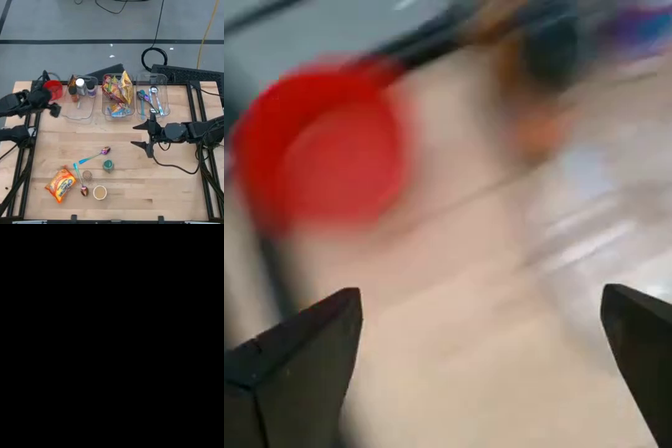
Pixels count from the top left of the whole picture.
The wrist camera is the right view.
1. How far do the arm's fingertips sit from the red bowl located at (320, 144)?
Roughly 9.3 inches.
